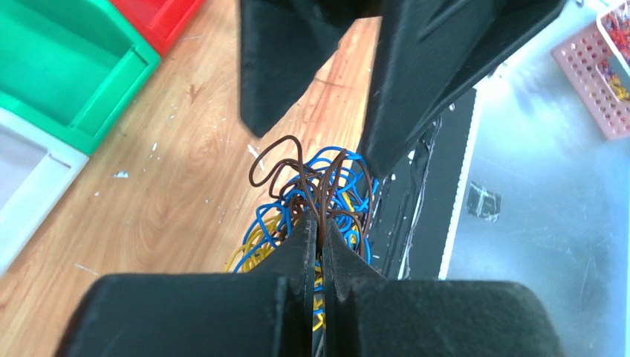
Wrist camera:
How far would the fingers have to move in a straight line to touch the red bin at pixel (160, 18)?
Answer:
About 29.8 cm.
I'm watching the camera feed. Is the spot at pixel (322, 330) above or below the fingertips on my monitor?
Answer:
In the photo, the spot at pixel (322, 330) is below the fingertips.
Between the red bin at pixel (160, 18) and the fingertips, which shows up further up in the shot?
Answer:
The red bin at pixel (160, 18) is further up in the shot.
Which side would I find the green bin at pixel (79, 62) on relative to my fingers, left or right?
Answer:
Left, judging by the image.
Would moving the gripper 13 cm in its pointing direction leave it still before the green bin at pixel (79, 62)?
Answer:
yes
